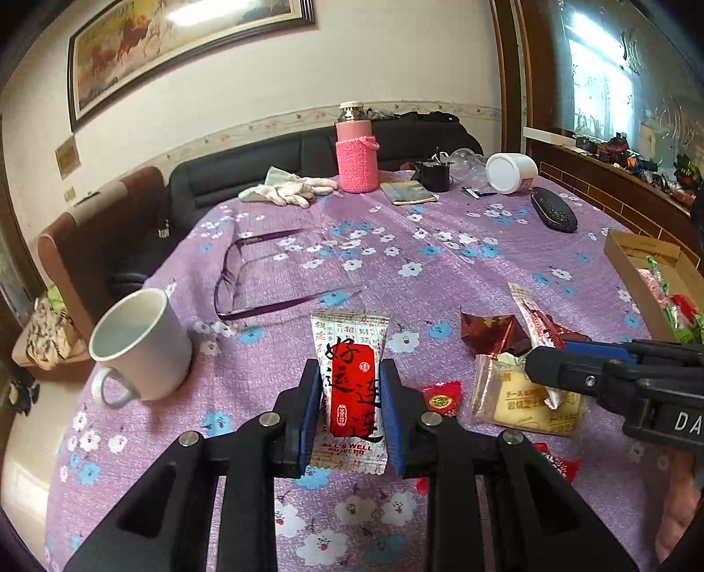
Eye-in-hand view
**So how far away from us is the point at (421, 377) in this picture, in centimetres? Just the number.**
18.0

**So how far away from us is the point at (262, 109) in this picture, in centimetres? Just the number.**
126.3

**So how far away from us is the point at (155, 375) in this picture, in centimetres? Just the number.**
15.7

**So how far away from us is the point at (394, 451) in this picture, in centimetres? Just the number.**
7.4

**So how far away from us is the point at (267, 144) in this picture, in centimetres? Just the number.**
125.6

**So how far away from us is the point at (397, 159) in this picture, in centimetres? Just the number.**
132.6

**Estimate depth: the point at (425, 449). Give it in centimetres. Just the number.**
6.9

**What is the direct line distance between the point at (267, 144) and the point at (394, 451), in centimetres? Just the number.**
153.8

